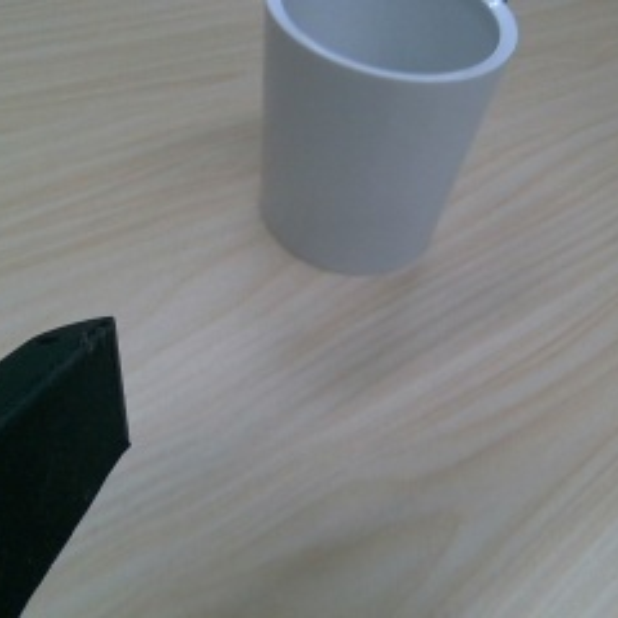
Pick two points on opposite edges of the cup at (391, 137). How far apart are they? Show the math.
Physical size ≈ 8.0 cm
Edge pixels: (263, 137), (475, 137)
Size in pixels = 475 − 263 = 212 px
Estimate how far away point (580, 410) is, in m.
0.22
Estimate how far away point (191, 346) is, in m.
0.21
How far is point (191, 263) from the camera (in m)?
0.23
